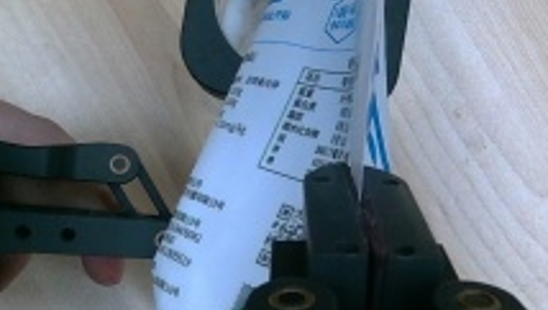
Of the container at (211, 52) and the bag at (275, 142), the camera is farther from the container.
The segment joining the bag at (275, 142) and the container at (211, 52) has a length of 3 in.
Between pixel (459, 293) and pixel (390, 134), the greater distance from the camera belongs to pixel (390, 134).
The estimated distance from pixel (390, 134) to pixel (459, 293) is 8 in.
